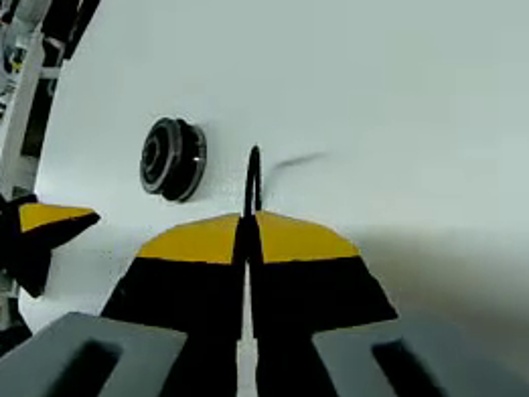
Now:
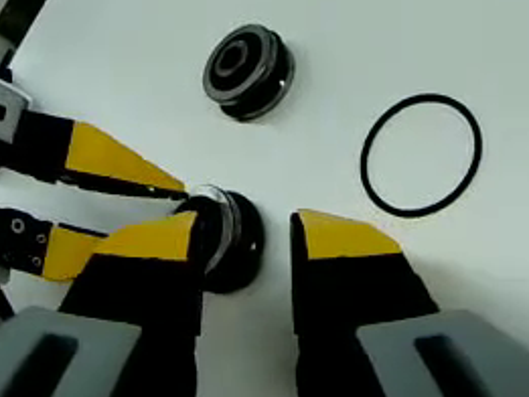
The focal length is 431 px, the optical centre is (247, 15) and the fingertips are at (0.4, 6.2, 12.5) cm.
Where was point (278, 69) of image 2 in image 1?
[188, 151]
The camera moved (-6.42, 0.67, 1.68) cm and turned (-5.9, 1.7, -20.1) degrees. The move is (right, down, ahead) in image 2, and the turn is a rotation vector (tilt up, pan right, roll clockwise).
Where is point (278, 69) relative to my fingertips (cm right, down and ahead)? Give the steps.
Match in image 1: (188, 151)
Lens distortion: small
With the camera's turn undone = (188, 151) rotated by (5.9, -1.7, 20.1) degrees = (142, 75)
Shift in x = 142 - 278 = -136 px
Pixels from centre = 142 - 247 = -105 px
Depth = (focal length · move right - pixels from centre · move ahead) / shift = (431 · (-6.42) - (-105) · 1.68) / (-136) = (-2767.02 - (-176.4)) / (-136) = -2590.62 / (-136) = 19.0 cm
Right of the camera = (x - centre x) · depth / focal length = (278 - 247) · 19.0 / 431 = 1.4 cm
Down from the camera = (y - centre y) · depth / focal length = (69 - 15) · 19.0 / 431 = 2.4 cm
Offset = (right, down, depth) - fingertips = (1.4, 2.4, 19.0) - (0.4, 6.2, 12.5) = (1.0, -3.8, 6.5) cm
If I closed now, would that point be between the fingertips? no
